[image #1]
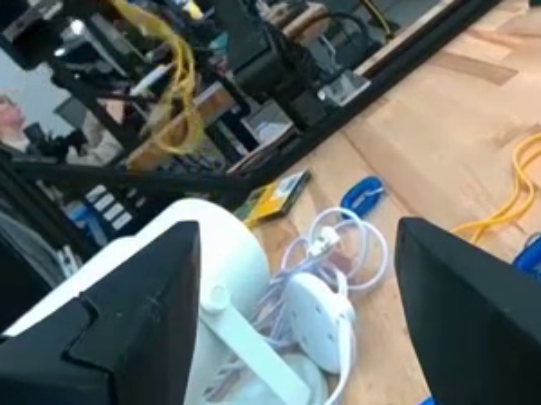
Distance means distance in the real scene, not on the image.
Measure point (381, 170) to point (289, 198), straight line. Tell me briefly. My estimate is 0.131m.
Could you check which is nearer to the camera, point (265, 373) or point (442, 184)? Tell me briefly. That would be point (265, 373).
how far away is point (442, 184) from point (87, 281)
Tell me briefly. My estimate is 0.300m.
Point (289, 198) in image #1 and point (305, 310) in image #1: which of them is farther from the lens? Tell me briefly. It's point (289, 198) in image #1.
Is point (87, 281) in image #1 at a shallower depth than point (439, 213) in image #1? yes
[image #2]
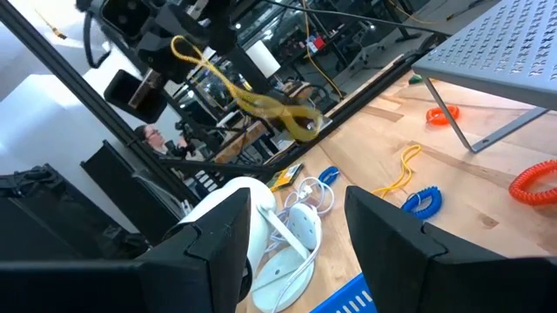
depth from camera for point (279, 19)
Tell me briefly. It's roughly 3.582m from the lens.
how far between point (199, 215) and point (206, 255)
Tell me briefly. Best guess: 0.285m.
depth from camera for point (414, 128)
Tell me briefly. 0.488m, roughly.
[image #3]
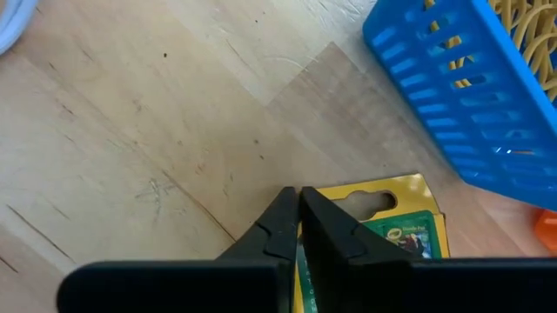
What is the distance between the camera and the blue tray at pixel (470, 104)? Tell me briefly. Estimated at 0.096m.
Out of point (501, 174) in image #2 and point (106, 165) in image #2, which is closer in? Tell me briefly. That would be point (501, 174) in image #2.
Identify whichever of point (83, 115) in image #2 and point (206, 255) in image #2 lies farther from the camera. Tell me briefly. Point (83, 115) in image #2 is deeper.
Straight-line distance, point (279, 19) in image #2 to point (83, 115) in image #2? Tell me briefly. The distance is about 2.659m.
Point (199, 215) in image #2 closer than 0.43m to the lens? yes
